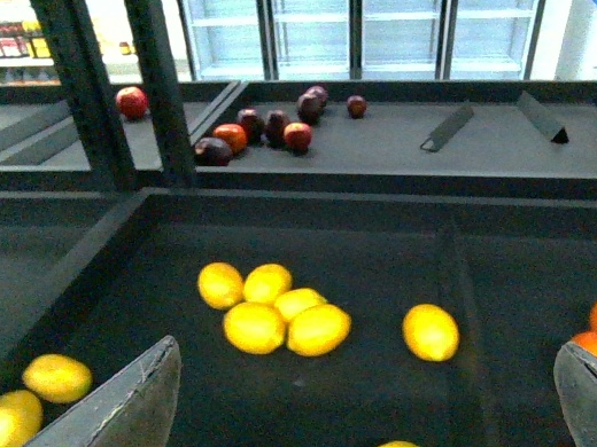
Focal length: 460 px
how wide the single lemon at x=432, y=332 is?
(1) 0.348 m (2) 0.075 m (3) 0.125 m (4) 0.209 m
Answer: (2) 0.075 m
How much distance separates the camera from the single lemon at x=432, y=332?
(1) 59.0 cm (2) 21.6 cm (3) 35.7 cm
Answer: (1) 59.0 cm
